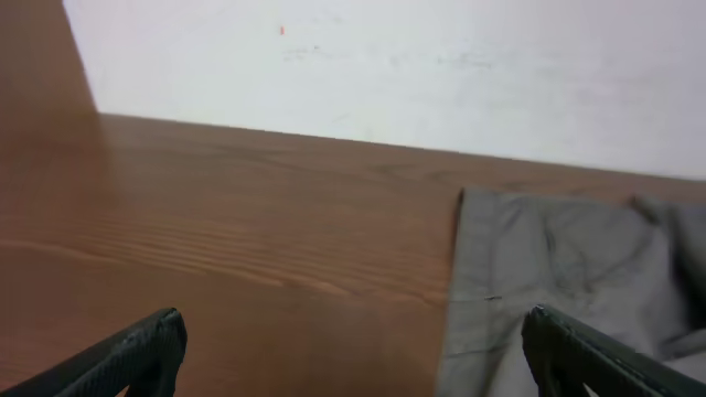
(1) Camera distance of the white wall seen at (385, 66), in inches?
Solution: Around 21.5 in.
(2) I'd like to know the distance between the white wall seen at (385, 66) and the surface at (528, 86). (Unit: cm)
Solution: Around 21.8 cm.
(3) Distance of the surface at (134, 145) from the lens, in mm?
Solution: Around 554 mm.
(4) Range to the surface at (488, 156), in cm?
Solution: Around 60.3 cm.
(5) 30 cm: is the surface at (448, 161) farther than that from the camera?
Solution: Yes.
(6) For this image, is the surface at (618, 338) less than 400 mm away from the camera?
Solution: Yes.
